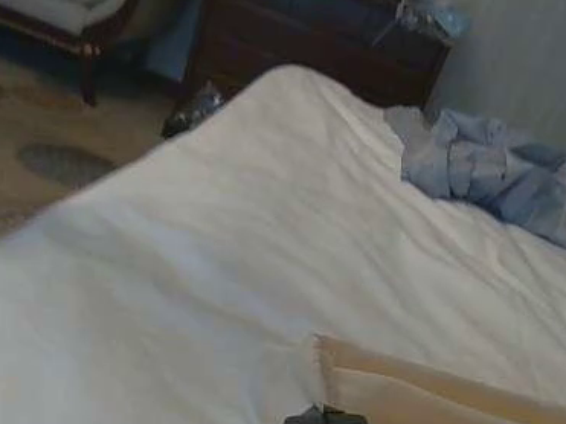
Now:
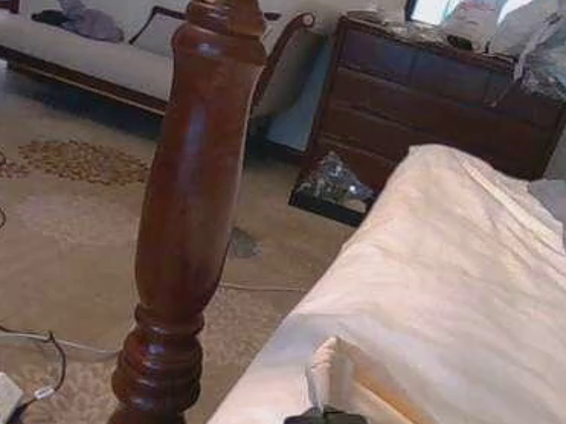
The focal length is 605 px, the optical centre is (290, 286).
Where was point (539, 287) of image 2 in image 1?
[356, 198]
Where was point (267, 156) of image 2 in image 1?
[145, 86]
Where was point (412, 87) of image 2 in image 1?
[293, 17]
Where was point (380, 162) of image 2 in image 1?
hidden
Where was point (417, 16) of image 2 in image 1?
out of view
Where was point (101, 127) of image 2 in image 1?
out of view
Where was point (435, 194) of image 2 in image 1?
[277, 109]
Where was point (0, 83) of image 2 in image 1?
out of view
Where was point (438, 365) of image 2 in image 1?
[198, 259]
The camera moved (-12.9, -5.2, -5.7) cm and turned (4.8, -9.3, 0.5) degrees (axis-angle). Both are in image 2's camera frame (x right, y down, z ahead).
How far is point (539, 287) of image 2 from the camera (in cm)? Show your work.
Match in image 1: (356, 198)
Lens distortion: small
Without the rotation = (356, 198) rotated by (-4.8, 9.3, -0.5) degrees = (456, 246)
Parallax in x = 456 - 539 = -83 px
Pixels from centre = 456 - 290 = 166 px
Depth = (focal length · move right - pixels from centre · move ahead) / parallax = (605 · (-12.9) - 166 · (-5.7)) / (-83) = (-7804.5 - (-946.2)) / (-83) = -6858.3 / (-83) = 82.6 cm
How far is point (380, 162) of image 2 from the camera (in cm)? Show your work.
Match in image 1: hidden, so can't triangulate
Depth by eye ≈ 305.5 cm
